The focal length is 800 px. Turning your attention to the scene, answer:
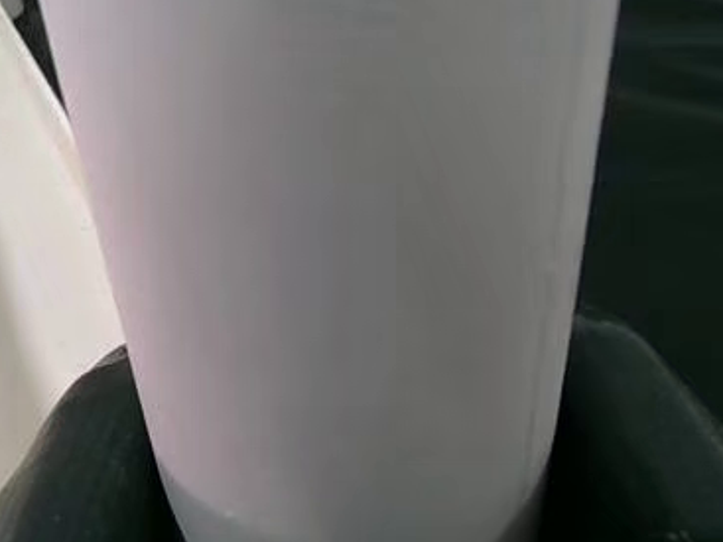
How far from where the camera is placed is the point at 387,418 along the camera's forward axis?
5.5 cm

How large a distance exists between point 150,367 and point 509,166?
29mm

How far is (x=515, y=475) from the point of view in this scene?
63 millimetres

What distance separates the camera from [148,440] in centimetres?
6.6

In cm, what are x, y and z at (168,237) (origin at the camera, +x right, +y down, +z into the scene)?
(-1.3, -0.2, 5.2)

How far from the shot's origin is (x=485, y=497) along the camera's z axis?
0.202ft

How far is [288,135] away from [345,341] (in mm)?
14

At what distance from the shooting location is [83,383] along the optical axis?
73 millimetres

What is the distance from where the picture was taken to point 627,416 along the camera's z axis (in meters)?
0.07

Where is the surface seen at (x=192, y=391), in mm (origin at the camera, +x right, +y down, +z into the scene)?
(-12, 9, 56)

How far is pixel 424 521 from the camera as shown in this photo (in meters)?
0.06

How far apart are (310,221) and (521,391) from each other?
21 millimetres

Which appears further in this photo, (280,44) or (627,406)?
(627,406)

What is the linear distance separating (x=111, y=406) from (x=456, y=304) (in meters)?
0.03

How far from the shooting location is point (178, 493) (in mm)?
63

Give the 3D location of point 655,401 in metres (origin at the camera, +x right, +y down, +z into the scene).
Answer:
(0.024, 0.011, 0.068)

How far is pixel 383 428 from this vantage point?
0.06 meters
